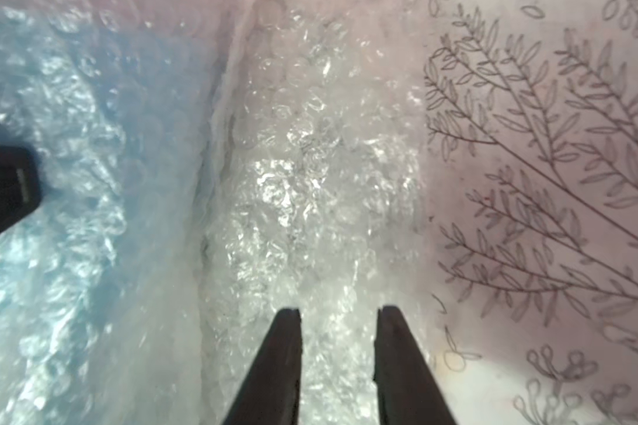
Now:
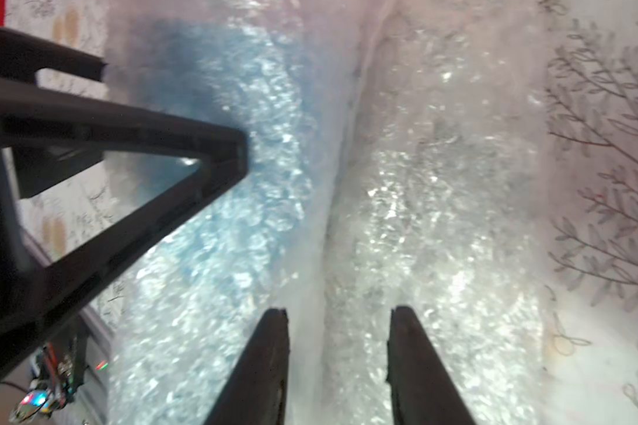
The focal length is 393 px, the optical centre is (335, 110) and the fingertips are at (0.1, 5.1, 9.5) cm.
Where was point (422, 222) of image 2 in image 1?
[306, 237]
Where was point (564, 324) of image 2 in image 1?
[455, 338]
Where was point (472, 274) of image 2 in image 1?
[359, 293]
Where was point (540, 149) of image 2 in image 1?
[423, 150]
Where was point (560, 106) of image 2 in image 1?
[446, 101]
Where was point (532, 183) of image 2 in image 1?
[417, 188]
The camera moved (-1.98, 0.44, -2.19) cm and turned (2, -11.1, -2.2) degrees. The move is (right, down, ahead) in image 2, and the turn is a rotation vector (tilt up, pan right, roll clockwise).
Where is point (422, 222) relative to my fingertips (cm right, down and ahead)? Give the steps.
Match in image 1: (306, 237)
Lens distortion: small
Without the rotation = (306, 237) rotated by (-2, 11.1, 2.2) degrees = (377, 253)
Shift in x = 377 - 422 = -45 px
Pixels from centre = 377 - 335 = 42 px
Depth = (focal length * move right - pixels from centre * move ahead) / shift = (393 * (-1.98) - 42 * (-2.19)) / (-45) = (-778.14 - (-91.98)) / (-45) = -686.16 / (-45) = 15.2 cm
Right of the camera ~ 3.4 cm
Down from the camera ~ 4.0 cm
Offset = (right, down, depth) - fingertips = (3.4, 4.0, 15.2) - (0.1, 5.1, 9.5) = (3.3, -1.1, 5.7) cm
If I closed now, would that point be between the fingertips? no
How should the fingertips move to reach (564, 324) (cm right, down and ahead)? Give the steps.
Match in image 1: (455, 338)
Lens distortion: small
Without the rotation = (455, 338) rotated by (-2, 11.1, 2.2) degrees = (538, 383)
Shift in y = 383 - 324 = 59 px
Pixels from centre = 383 - 110 = 273 px
Depth = (focal length * move down - pixels from centre * move ahead) / shift = (393 * 0.44 - 273 * (-2.19)) / 59 = (172.92 - (-597.87)) / 59 = 770.79 / 59 = 13.1 cm
Right of the camera ~ 7.7 cm
Down from the camera ~ 6.7 cm
Offset = (right, down, depth) - fingertips = (7.7, 6.7, 13.1) - (0.1, 5.1, 9.5) = (7.6, 1.6, 3.6) cm
If I closed now, would that point be between the fingertips? no
